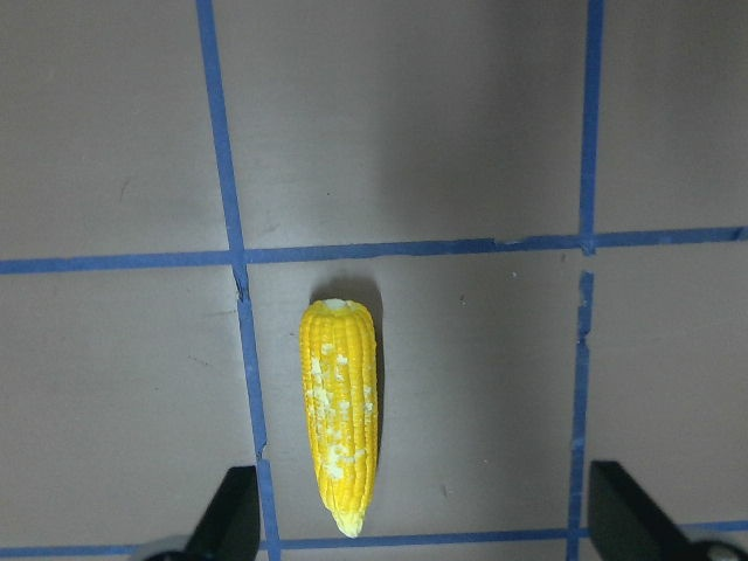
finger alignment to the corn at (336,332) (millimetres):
left: 40, then up: 6
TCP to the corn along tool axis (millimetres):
180
